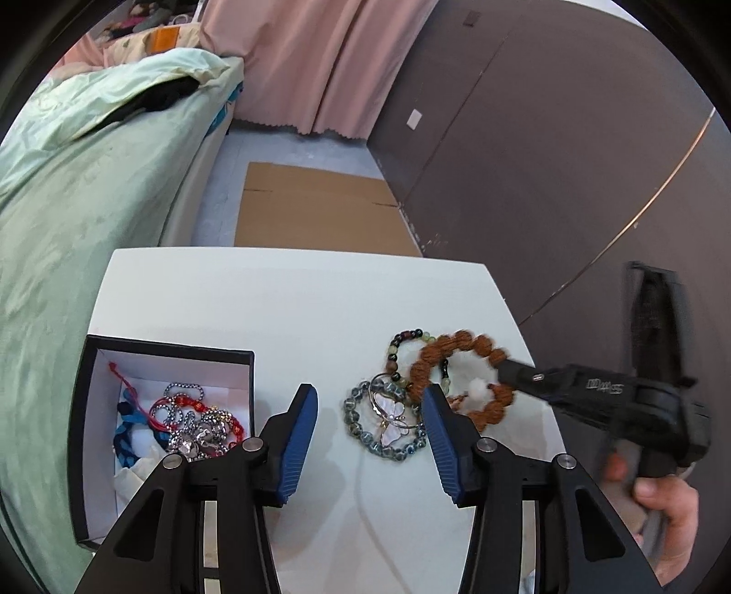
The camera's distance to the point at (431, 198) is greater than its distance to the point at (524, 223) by 36 centimetres.
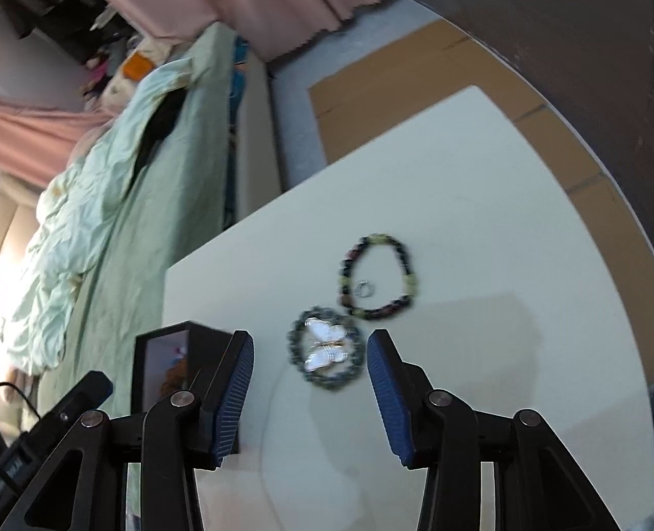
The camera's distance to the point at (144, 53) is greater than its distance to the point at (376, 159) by 77 centimetres.
